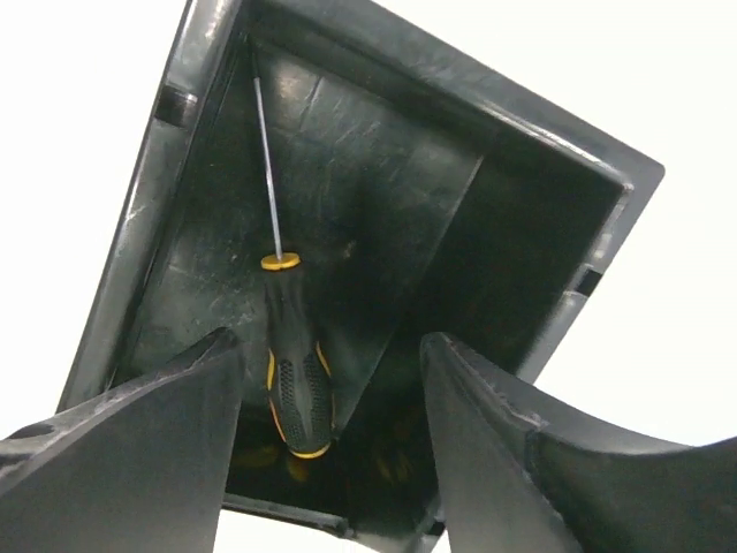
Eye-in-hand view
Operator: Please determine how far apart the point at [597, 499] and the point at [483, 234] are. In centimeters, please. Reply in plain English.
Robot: The point at [483, 234] lies at a distance from the point at [597, 499] of about 13.2cm.
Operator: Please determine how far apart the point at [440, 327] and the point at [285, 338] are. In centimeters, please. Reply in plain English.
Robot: The point at [285, 338] lies at a distance from the point at [440, 327] of about 5.9cm.
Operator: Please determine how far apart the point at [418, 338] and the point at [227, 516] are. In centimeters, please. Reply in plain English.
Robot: The point at [227, 516] lies at a distance from the point at [418, 338] of about 13.4cm.
